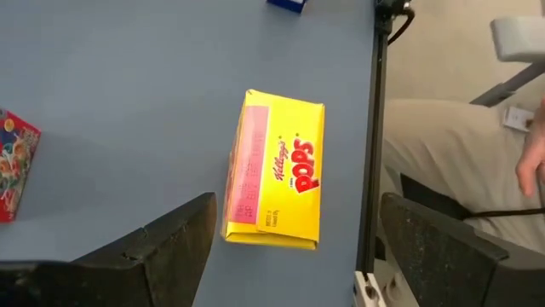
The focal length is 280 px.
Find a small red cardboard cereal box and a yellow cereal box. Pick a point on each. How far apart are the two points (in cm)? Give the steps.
Small red cardboard cereal box: at (20, 133), depth ≈ 19.1 cm
Yellow cereal box: at (271, 205), depth ≈ 11.3 cm
Difference across the image ≈ 18.1 cm
Depth difference = 19.1 − 11.3 = 7.8 cm
Distance = √(difference across the image² + depth difference²) = √(18.1² + 7.8²) = 19.7 cm
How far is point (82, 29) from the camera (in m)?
0.245
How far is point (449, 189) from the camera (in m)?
0.490
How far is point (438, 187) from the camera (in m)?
0.497
